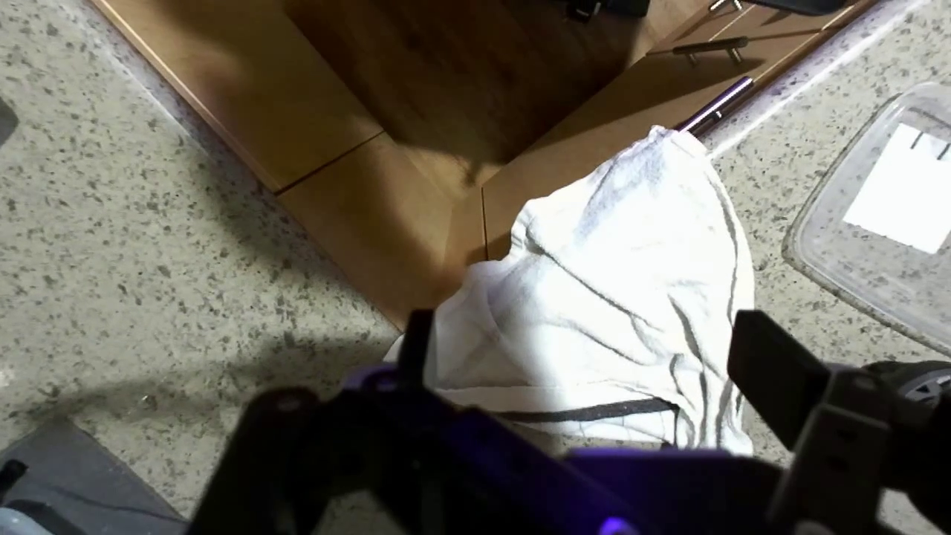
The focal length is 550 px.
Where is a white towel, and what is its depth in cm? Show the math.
Pixel: (582, 328)
Endpoints: (586, 436), (617, 155)
Apparent size = √((617 - 586)² + (436 - 155)²) = 283 px
True size ≈ 24.5 cm
Depth = focal length · true size / apparent size = 550 · 24.5 / 283 = 47.6 cm
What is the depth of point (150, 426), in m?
0.48
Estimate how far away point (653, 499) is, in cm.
8.5
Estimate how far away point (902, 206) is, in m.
0.43
